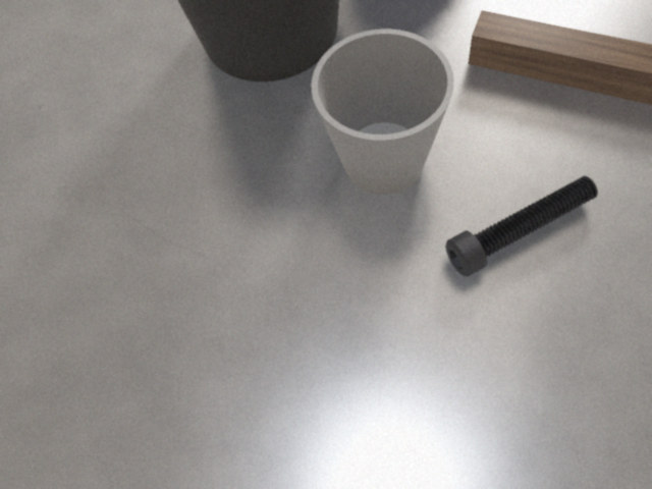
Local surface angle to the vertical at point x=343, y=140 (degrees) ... 10
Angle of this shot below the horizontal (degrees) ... 62
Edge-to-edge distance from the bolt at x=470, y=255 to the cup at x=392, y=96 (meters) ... 0.03
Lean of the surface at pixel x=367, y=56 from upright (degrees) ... 10
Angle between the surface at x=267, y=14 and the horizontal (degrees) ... 83
